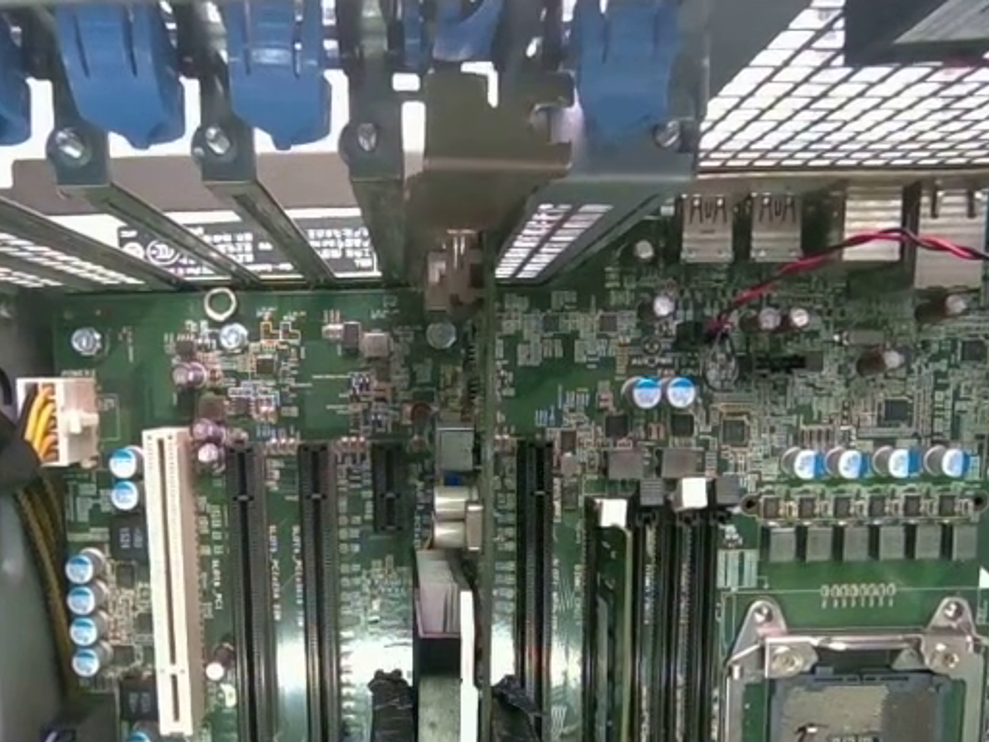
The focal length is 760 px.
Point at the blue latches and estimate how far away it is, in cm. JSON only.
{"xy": [282, 66], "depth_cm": 8.9}
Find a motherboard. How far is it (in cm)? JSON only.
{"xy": [301, 386], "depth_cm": 21.5}
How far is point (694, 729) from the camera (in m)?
0.223
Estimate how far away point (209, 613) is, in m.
0.221
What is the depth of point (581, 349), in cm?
21.3
